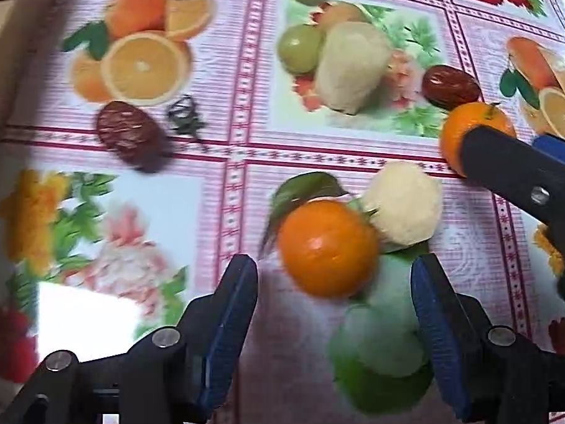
Am I right that the pale round fruit is wider than 6.6 cm? Reply YES or NO.
NO.
Seen from the camera, which is farther off, the orange or the cardboard tray?
cardboard tray
camera to the pale round fruit distance pls
Give it in cm.
13.1
Work out how far the cardboard tray near (35, 5) is from the orange near (328, 248). Give it in cm.
19.2
